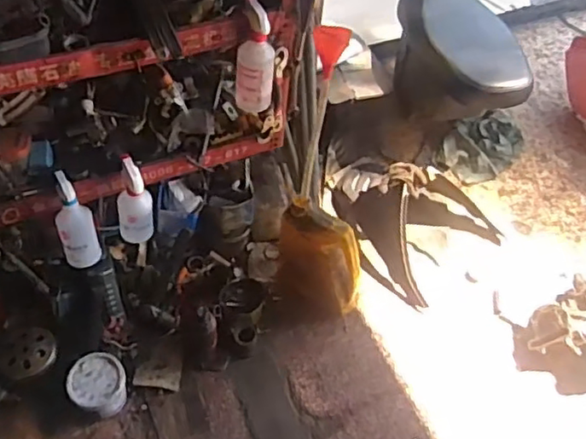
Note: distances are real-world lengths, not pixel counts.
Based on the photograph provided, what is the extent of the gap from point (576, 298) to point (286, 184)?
809mm

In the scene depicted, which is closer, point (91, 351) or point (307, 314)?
point (91, 351)

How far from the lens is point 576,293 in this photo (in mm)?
1613

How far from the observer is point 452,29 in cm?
174.3

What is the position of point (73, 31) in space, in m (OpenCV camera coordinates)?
(-0.397, -0.342, 1.089)

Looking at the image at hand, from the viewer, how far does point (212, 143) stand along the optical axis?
1.333 metres

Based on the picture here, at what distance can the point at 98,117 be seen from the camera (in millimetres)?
1245

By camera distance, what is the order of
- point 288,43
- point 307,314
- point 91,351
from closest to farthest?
point 288,43 < point 91,351 < point 307,314

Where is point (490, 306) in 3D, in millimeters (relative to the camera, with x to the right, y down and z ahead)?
(509, 222, 1606)

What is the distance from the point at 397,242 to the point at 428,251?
0.455 ft

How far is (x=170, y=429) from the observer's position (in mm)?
1362

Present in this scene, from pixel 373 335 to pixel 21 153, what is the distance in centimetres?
89.8

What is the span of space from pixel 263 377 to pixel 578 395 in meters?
0.760

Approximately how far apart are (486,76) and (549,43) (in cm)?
73.6

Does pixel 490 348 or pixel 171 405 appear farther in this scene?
pixel 490 348

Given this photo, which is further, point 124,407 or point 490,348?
point 490,348

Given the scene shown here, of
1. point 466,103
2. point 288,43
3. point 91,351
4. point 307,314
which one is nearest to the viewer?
point 288,43

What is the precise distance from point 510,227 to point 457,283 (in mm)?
278

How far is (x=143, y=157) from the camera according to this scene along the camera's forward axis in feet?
4.229

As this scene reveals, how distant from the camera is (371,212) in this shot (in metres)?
1.689

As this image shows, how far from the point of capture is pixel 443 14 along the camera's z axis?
1.764m

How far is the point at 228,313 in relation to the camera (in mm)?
1445

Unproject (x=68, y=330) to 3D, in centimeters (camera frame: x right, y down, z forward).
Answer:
(-50.6, 24.8, 139.2)
